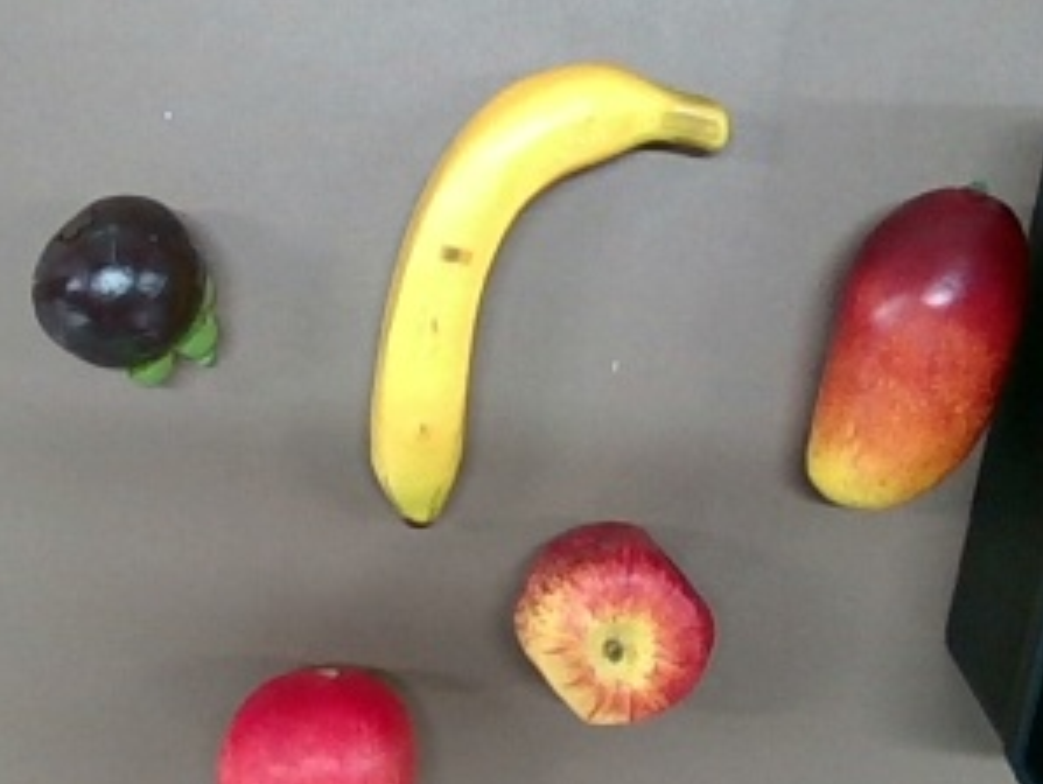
Question: Does the apple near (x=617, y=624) measure over 4.8 cm across?
[a] No [b] Yes
Answer: b

Question: When the apple is moved to the pomegranate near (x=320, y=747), does it go right or left in the photo?
[a] left [b] right
Answer: a

Question: Horizontally in the photo, is the path from the banana to the pomegranate to the right or to the left?
[a] left [b] right
Answer: a

Question: Down or up in the picture: which way must the apple go to end up at the pomegranate?
[a] up [b] down
Answer: b

Question: Looking at the picture, is the banana down or up from the pomegranate? Just say which.
[a] up [b] down
Answer: a

